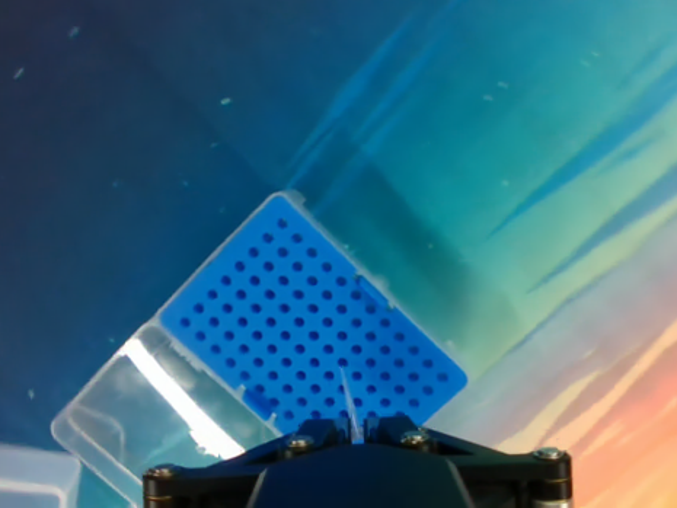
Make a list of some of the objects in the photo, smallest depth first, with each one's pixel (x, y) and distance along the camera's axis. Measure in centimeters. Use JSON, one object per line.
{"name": "blue pipette tip box", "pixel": [275, 313], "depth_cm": 29.0}
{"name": "clear plastic container", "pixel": [155, 402], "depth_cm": 33.7}

